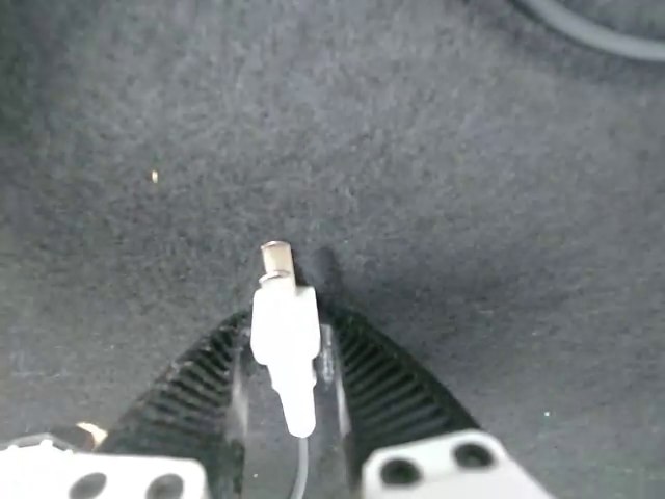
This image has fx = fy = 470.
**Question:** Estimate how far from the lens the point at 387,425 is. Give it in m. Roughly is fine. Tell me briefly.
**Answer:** Depth: 0.09 meters.

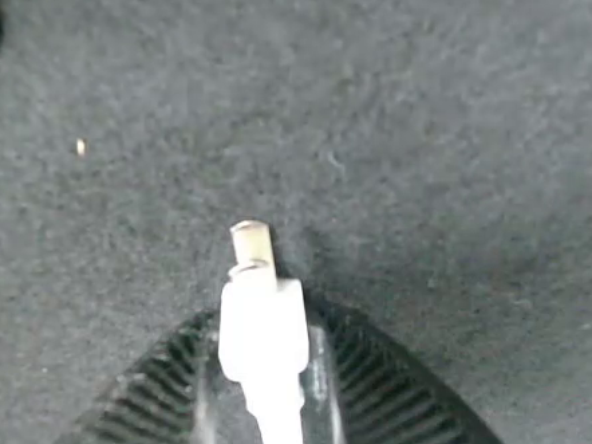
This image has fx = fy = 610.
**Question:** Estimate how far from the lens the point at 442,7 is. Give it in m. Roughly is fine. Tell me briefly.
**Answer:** Depth: 0.11 meters.

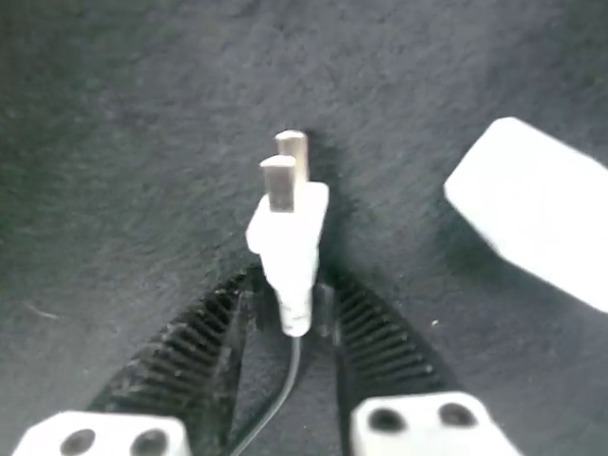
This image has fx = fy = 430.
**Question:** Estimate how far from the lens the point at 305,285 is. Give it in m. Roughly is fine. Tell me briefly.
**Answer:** Depth: 0.11 meters.

